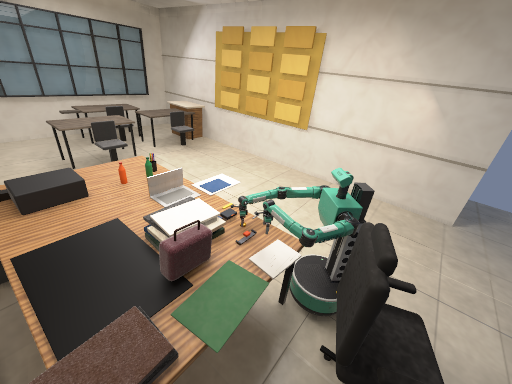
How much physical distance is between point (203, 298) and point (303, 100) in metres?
4.333

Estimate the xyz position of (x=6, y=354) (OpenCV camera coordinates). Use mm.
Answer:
(-1809, 1178, 1678)

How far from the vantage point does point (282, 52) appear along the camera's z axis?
464.2cm

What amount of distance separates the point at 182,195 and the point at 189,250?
105.6 centimetres

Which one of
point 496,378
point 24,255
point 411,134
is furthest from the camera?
point 411,134

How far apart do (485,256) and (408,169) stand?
1.603 metres

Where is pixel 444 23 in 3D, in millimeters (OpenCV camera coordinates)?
(2585, -2311, 3175)

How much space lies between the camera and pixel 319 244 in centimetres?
311.3

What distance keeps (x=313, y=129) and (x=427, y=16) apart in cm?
229.7

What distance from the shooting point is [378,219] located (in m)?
3.825

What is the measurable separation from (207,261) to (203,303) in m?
0.337

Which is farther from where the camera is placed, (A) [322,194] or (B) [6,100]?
(B) [6,100]

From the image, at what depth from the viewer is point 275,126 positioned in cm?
536.0

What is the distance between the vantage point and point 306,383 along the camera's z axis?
5.596 feet

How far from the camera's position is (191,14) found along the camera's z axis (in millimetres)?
5836

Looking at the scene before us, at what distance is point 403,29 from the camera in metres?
3.455

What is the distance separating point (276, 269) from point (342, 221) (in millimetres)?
572

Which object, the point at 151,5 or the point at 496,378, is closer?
the point at 496,378

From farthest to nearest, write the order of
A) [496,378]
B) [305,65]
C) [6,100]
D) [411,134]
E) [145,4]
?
[145,4] → [6,100] → [305,65] → [411,134] → [496,378]

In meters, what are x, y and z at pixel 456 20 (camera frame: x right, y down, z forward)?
(2.683, -2.295, 3.098)

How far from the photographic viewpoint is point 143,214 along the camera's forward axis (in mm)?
2054

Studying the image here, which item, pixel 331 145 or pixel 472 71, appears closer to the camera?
pixel 472 71

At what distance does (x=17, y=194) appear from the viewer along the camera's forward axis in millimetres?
1805
